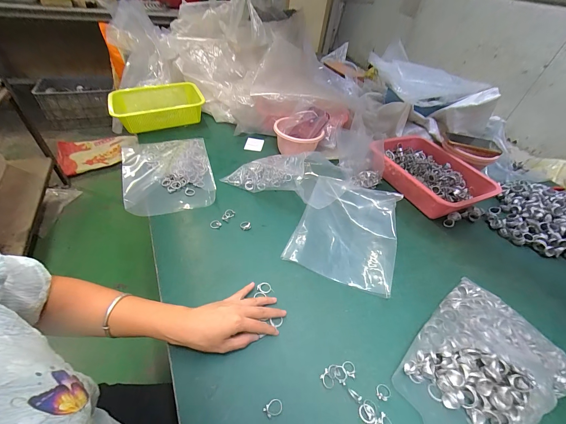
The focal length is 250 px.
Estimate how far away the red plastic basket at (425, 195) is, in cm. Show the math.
Opposite edges: (384, 140), (481, 201)
Real span ≈ 33.1 cm
Span in the image = sqrt((481 - 384)^2 + (201 - 140)^2) = 115 px
Distance from the camera = focal length * real span / span in the image = 250 * 33.1 / 115 = 72.0 cm
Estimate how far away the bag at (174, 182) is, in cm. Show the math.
Opposite edges: (121, 177), (213, 177)
Real span ≈ 23.8 cm
Span in the image = 213 - 121 = 92 px
Distance from the camera = focal length * real span / span in the image = 250 * 23.8 / 92 = 64.7 cm
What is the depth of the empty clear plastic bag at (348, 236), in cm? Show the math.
Opposite edges: (282, 251), (391, 286)
Real span ≈ 25.1 cm
Span in the image = sqrt((391 - 282)^2 + (286 - 251)^2) = 114 px
Distance from the camera = focal length * real span / span in the image = 250 * 25.1 / 114 = 55.0 cm
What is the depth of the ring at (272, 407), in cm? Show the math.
Opposite edges: (271, 399), (271, 418)
Real span ≈ 2.4 cm
Span in the image = 418 - 399 = 19 px
Distance from the camera = focal length * real span / span in the image = 250 * 2.4 / 19 = 31.6 cm
